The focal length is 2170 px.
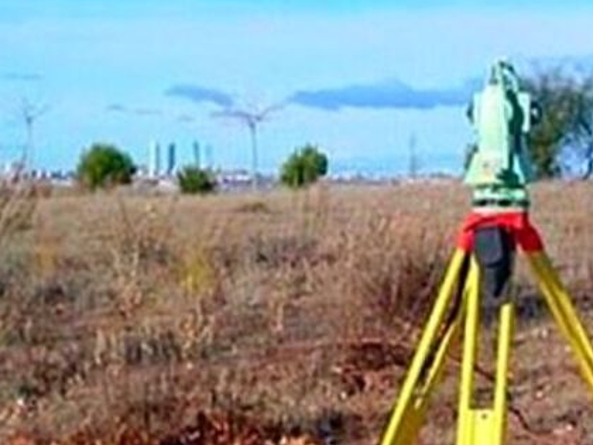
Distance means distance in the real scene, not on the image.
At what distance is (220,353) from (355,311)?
45.8 inches

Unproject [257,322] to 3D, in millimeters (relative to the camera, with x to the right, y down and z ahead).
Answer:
(-256, 662, 14321)

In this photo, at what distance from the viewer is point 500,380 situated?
516 cm

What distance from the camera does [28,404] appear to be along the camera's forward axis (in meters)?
11.4

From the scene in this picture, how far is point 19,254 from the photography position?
16.4m

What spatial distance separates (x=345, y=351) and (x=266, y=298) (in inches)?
95.9

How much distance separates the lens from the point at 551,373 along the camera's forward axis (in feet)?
40.1

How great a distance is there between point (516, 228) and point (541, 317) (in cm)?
927

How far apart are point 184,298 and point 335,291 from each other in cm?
102

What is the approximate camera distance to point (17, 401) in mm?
11534

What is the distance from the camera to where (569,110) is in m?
54.3

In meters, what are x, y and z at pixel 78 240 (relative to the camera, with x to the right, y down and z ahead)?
(-2.06, 0.17, 20.55)

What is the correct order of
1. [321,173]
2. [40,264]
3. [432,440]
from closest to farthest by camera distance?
[432,440] < [40,264] < [321,173]

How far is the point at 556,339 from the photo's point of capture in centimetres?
1355

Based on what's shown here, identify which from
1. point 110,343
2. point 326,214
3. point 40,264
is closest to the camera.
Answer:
point 110,343

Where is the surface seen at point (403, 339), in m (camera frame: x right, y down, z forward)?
(0.65, 0.71, 13.15)

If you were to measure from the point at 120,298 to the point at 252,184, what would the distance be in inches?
1024

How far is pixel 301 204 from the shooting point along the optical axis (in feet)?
88.6

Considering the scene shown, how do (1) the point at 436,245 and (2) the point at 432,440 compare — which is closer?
(2) the point at 432,440

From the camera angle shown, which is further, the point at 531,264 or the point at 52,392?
the point at 52,392

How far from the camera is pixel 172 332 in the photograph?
12812 millimetres

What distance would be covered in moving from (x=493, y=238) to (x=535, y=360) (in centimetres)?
765

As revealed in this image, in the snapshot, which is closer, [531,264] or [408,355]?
[531,264]
